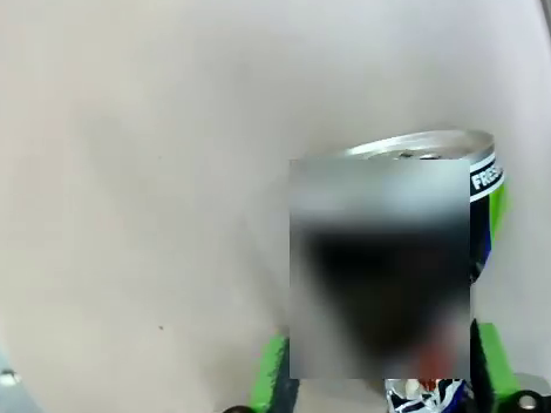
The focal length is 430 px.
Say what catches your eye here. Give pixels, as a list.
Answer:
- dark can [422, 151]

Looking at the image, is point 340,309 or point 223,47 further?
point 223,47

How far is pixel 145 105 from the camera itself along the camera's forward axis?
0.465ft

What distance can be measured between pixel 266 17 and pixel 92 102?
0.231 ft

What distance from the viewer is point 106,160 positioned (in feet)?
0.498

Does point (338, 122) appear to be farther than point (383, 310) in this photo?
Yes

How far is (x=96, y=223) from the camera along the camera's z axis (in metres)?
0.162

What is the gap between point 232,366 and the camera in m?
0.176

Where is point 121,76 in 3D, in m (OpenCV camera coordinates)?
(-0.055, -0.046, 0.140)

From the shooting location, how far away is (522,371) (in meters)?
0.152

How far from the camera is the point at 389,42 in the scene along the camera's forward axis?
12.1 cm

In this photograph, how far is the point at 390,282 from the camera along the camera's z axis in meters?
0.093

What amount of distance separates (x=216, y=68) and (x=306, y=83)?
30 millimetres

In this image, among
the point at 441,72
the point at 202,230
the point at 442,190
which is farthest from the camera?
the point at 202,230

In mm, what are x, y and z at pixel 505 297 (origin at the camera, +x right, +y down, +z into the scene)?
(87, 34, 142)

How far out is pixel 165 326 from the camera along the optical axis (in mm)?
174

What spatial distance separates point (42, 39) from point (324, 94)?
110 millimetres

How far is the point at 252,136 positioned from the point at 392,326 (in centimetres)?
7.6
